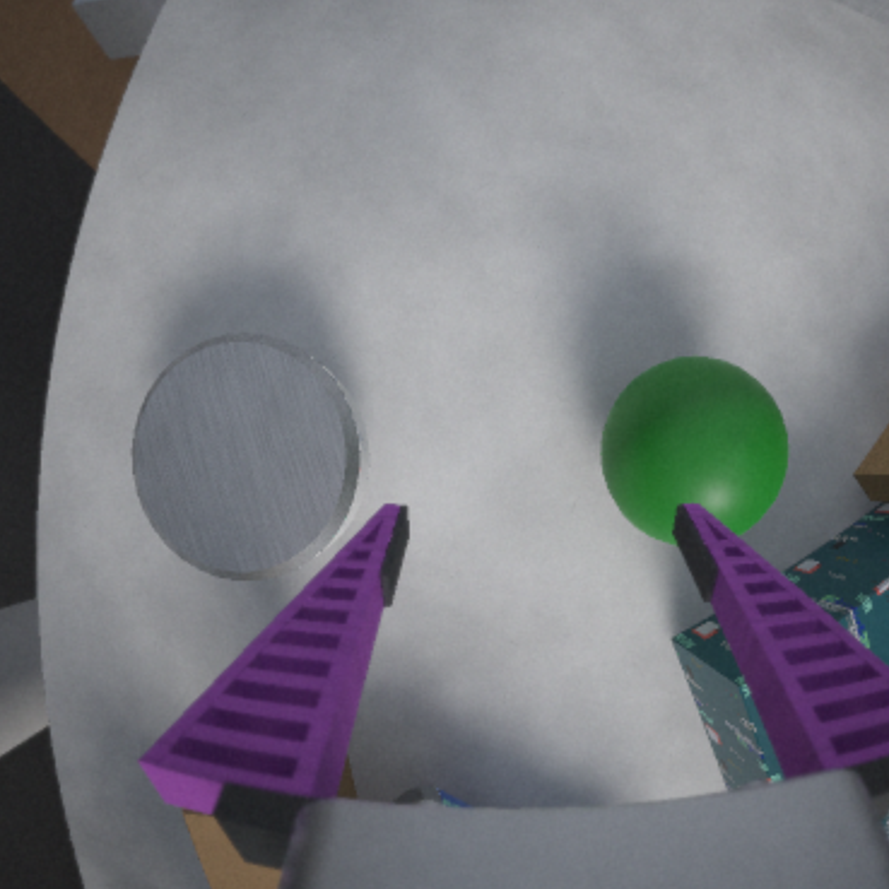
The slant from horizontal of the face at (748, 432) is 10 degrees.
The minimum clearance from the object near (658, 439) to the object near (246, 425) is 8.1 cm.
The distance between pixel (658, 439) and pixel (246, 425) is 13.1 cm.
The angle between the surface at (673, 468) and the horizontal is 38 degrees.
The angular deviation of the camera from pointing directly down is 2 degrees.
